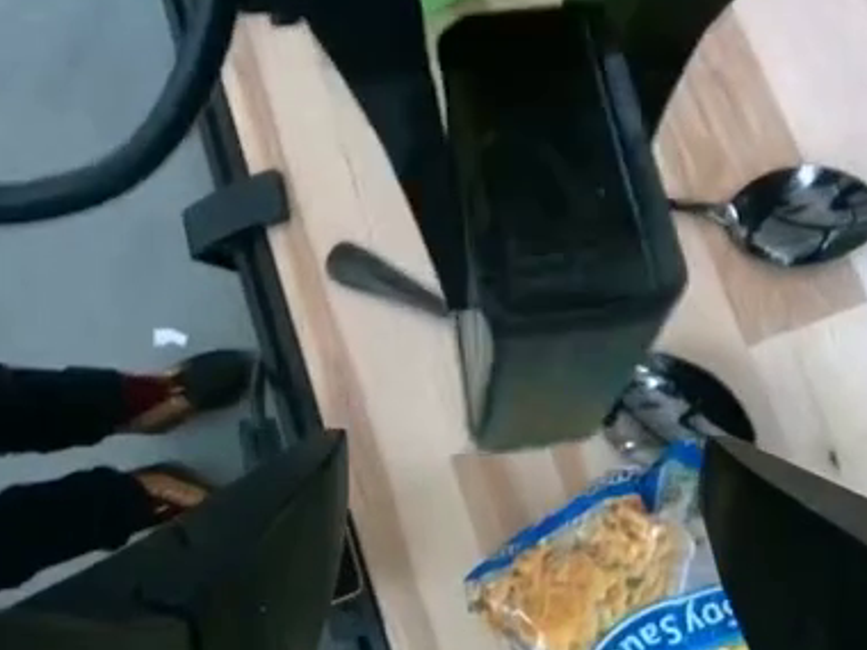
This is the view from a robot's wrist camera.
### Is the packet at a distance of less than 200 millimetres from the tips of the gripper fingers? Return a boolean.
True

